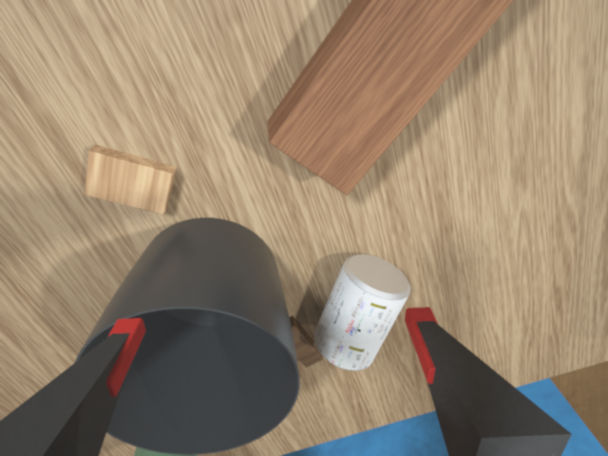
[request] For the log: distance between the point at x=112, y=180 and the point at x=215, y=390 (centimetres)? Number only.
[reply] 22.9
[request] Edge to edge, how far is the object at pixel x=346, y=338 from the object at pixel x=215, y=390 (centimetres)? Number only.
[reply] 4.9
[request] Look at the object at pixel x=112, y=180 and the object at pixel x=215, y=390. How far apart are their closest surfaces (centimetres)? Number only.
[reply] 1.7
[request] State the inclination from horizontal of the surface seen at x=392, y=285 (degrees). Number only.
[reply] 90
